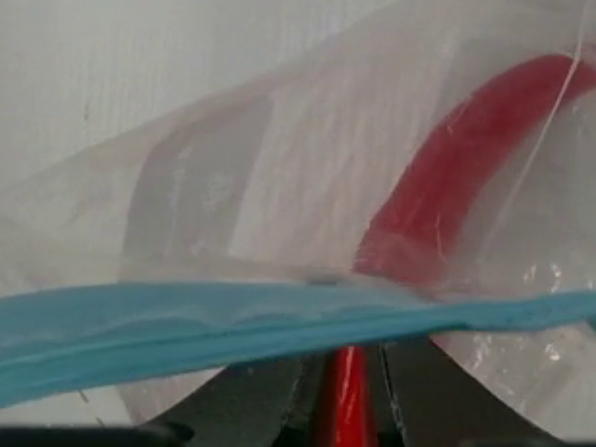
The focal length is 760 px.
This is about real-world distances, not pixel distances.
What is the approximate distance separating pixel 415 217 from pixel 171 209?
0.302 ft

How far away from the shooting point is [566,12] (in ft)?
0.626

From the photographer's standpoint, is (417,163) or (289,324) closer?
(289,324)

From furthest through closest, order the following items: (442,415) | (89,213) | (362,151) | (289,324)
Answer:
(89,213) > (362,151) > (289,324) > (442,415)

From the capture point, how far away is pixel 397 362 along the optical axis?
97 mm

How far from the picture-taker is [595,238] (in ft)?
0.647

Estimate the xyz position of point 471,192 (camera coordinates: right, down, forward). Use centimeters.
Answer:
(4.9, -0.9, 21.2)

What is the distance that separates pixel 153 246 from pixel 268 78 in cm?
7.7

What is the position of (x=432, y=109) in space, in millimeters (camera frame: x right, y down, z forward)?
(39, -33, 216)

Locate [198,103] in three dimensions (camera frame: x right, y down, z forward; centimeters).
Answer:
(-3.3, -4.1, 25.9)

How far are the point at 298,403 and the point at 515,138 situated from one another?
13.8cm

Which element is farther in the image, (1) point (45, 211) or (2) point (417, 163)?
(1) point (45, 211)

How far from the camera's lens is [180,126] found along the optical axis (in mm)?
264

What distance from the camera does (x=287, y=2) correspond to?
23.3 centimetres

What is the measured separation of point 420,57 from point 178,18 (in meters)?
0.089

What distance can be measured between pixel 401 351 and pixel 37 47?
0.239 meters

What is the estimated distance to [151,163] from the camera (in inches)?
10.74

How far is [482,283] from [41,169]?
7.16 inches

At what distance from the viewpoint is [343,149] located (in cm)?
23.2

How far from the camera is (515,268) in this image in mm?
209

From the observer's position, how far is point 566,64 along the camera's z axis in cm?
19.3

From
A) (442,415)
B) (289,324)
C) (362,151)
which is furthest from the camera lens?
(362,151)
